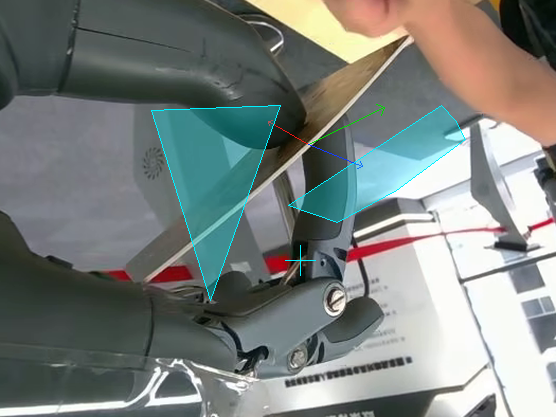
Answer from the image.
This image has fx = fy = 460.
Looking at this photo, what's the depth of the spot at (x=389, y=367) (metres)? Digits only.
5.48
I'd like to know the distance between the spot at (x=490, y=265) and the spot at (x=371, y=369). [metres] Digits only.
1.99
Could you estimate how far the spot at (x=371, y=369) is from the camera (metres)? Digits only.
5.63
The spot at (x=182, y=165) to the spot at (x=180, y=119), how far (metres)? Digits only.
0.15
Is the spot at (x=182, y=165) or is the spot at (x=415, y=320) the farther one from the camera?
spot at (x=415, y=320)
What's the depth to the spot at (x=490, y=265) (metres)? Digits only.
5.66
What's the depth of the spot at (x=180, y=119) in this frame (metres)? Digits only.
1.26
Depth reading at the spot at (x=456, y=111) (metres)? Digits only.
3.20
